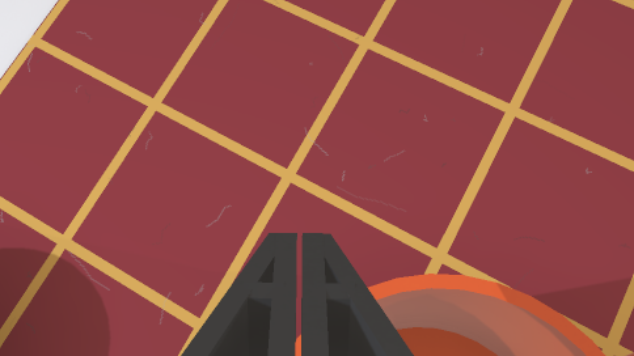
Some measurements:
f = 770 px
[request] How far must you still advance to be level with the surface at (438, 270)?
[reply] 107 mm
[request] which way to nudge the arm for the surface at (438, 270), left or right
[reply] Right
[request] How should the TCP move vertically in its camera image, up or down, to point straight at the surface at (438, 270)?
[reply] Down
